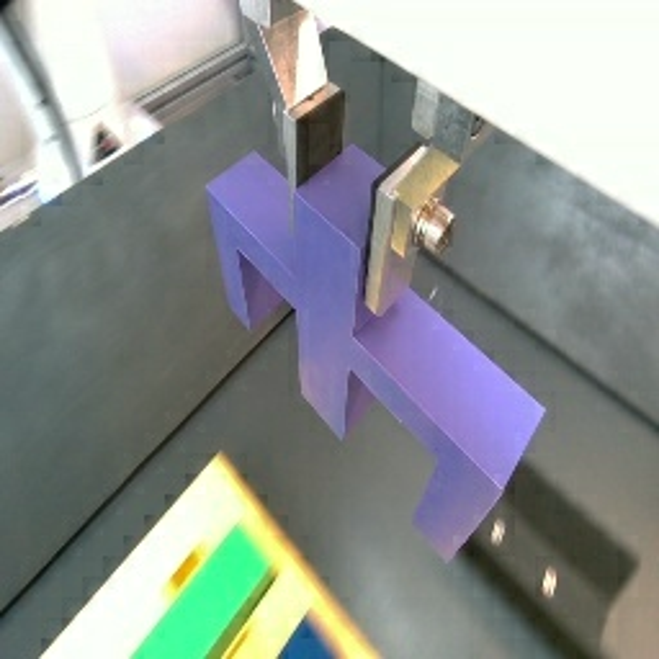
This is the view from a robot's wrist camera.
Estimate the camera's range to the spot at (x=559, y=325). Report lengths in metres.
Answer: 0.482 m
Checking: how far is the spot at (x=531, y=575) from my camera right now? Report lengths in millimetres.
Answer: 361 mm
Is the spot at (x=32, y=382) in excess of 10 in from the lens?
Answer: yes
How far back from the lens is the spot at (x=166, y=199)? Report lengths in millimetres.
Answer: 427 mm
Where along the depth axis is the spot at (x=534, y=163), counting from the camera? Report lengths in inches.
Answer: 19.4 in
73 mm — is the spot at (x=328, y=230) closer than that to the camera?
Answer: no
